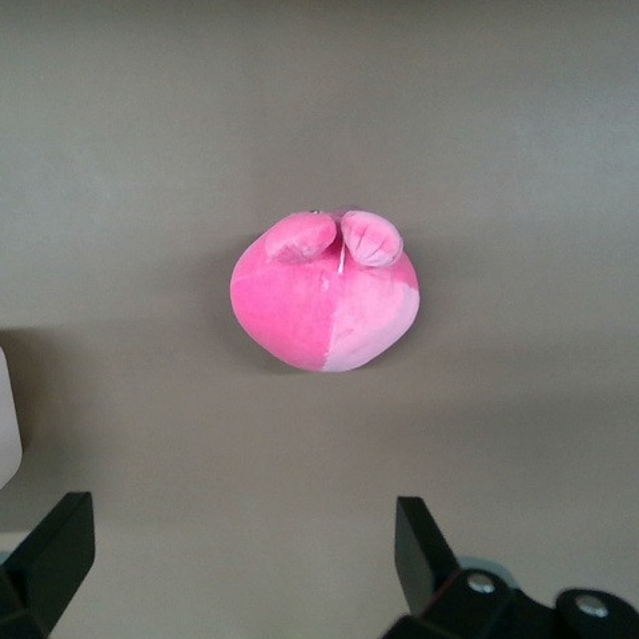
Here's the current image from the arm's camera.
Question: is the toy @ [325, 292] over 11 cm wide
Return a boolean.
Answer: True

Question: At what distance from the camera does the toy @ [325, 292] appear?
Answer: Estimated at 17.7 in.

